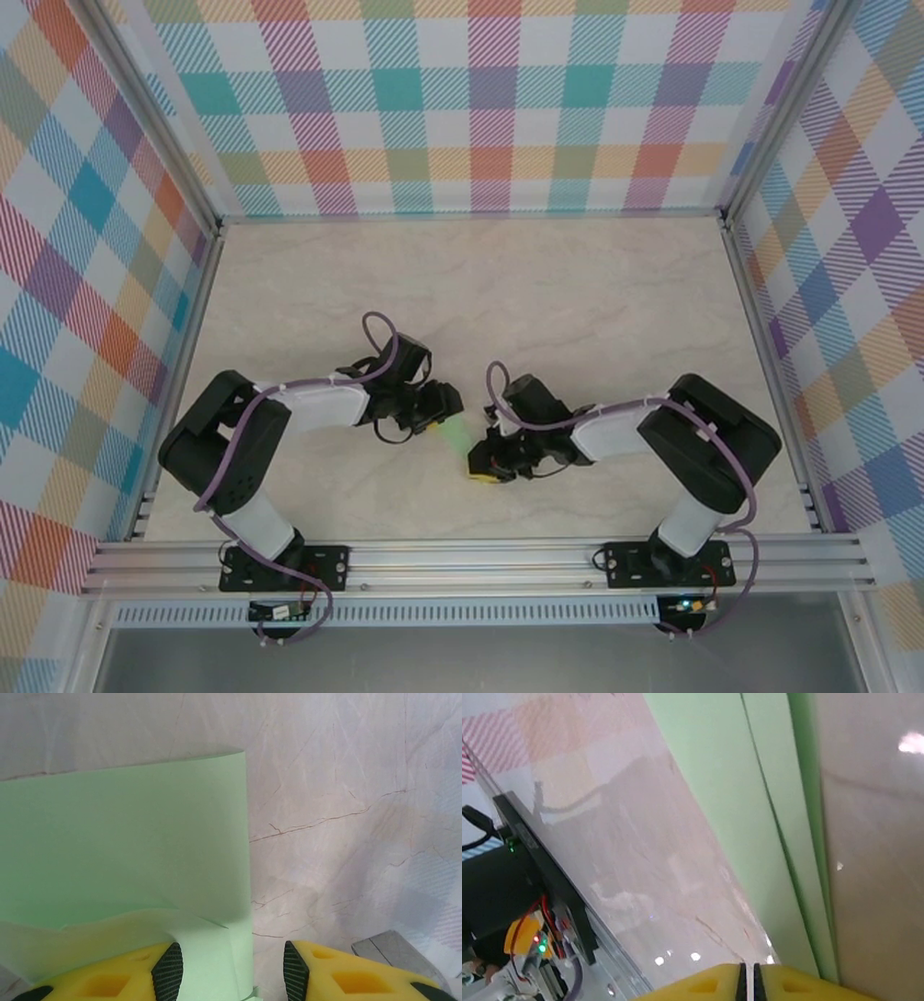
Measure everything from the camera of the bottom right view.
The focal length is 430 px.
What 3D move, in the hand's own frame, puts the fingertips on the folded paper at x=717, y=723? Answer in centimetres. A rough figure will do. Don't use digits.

Left by one centimetre, up by six centimetres, forward by zero centimetres.

